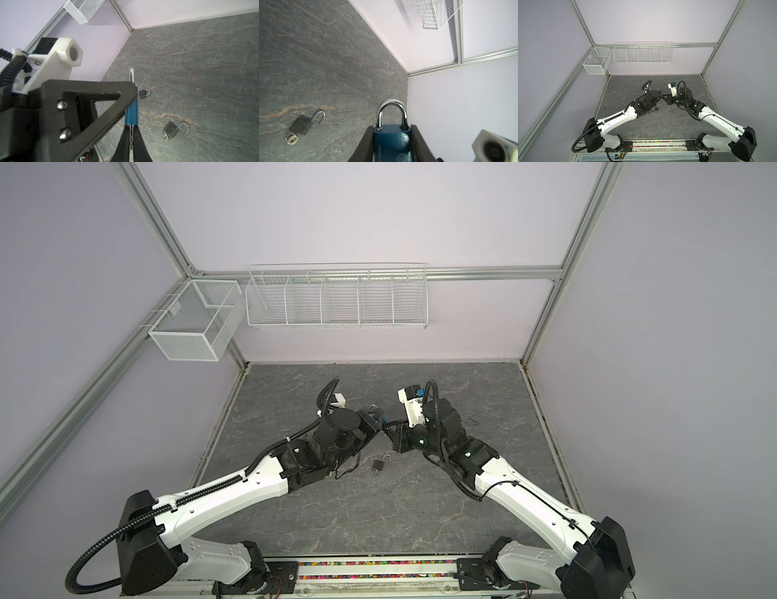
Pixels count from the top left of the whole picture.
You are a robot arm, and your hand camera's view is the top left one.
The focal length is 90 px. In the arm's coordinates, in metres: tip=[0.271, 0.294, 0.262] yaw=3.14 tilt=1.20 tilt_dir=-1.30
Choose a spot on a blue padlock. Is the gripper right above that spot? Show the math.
Blue padlock: at (132, 110)
Going straight down, the gripper lands at: (130, 130)
Gap right in the picture ≈ 0.012 m
Gap up in the picture ≈ 0.012 m
Picture right, in the arm's axes = (cos(yaw), sin(yaw)) = (cos(3.14), sin(3.14)) = (-1.000, 0.002)
Picture up, in the arm's axes = (-sin(yaw), cos(yaw)) = (-0.002, -1.000)
Move = gap right × picture right + gap up × picture up = 0.012 × (-1.000, 0.002) + 0.012 × (-0.002, -1.000) = (-0.012, -0.012) m
Goal = tip + move = (0.271, 0.294) + (-0.012, -0.012) = (0.259, 0.282) m
Distance to move = √((-0.012)² + (-0.012)²) = 0.017 m
Lined up (within 0.02 m)? 0.017 < 0.02, so yes
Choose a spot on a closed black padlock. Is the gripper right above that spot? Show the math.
Closed black padlock: at (143, 93)
Going straight down, the gripper lands at: (130, 130)
Gap right in the picture ≈ -0.090 m, after correcting for the viewing angle (in raw pixels, the point is right of the landing spot)
Gap up in the picture ≈ 0.171 m
Picture right, in the arm's axes = (cos(yaw), sin(yaw)) = (cos(3.14), sin(3.14)) = (-1.000, 0.002)
Picture up, in the arm's axes = (-sin(yaw), cos(yaw)) = (-0.002, -1.000)
Move = gap right × picture right + gap up × picture up = -0.090 × (-1.000, 0.002) + 0.171 × (-0.002, -1.000) = (0.090, -0.171) m
Goal = tip + move = (0.271, 0.294) + (0.090, -0.171) = (0.361, 0.123) m
Distance to move = √(0.090² + (-0.171)²) = 0.193 m
Lined up (within 0.02 m)? 0.193 ≥ 0.02, so no
